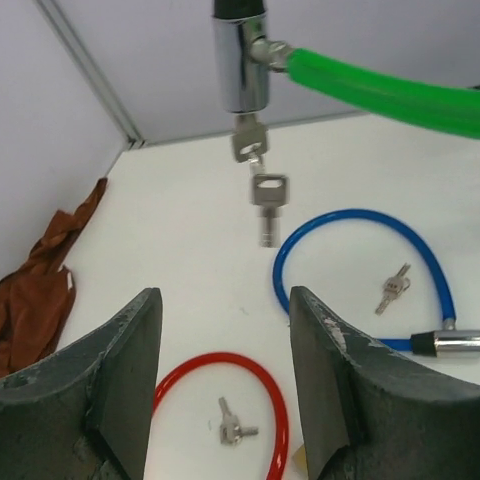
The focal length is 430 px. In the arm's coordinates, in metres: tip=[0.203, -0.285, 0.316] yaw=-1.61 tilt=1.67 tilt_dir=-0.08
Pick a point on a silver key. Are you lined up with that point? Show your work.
Silver key: at (397, 284)
Spot straight below the gripper: below the image
Error right in the image ≈ 0.069 m
Error up in the image ≈ 0.205 m
Image right, in the arm's axes = (cos(yaw), sin(yaw)) = (cos(-1.61), sin(-1.61)) = (-0.039, -0.999)
Image up, in the arm's axes = (-sin(yaw), cos(yaw)) = (0.999, -0.039)
Move = error right × image right + error up × image up = 0.069 × (-0.039, -0.999) + 0.205 × (0.999, -0.039) = (0.202, -0.077) m
Target = tip + move = (0.203, -0.285) + (0.202, -0.077) = (0.405, -0.362) m
Distance to move = √(0.202² + (-0.077)²) = 0.216 m
Lined up (within 0.02 m)? 0.216 ≥ 0.02, so no
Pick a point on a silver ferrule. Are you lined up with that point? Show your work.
Silver ferrule: at (244, 74)
Spot straight below the gripper: below the image
Error right in the image ≈ 0.025 m
Error up in the image ≈ 0.077 m
Image right, in the arm's axes = (cos(yaw), sin(yaw)) = (cos(-1.61), sin(-1.61)) = (-0.039, -0.999)
Image up, in the arm's axes = (-sin(yaw), cos(yaw)) = (0.999, -0.039)
Move = error right × image right + error up × image up = 0.025 × (-0.039, -0.999) + 0.077 × (0.999, -0.039) = (0.076, -0.028) m
Target = tip + move = (0.203, -0.285) + (0.076, -0.028) = (0.279, -0.313) m
Distance to move = √(0.076² + (-0.028)²) = 0.081 m
Lined up (within 0.02 m)? 0.081 ≥ 0.02, so no
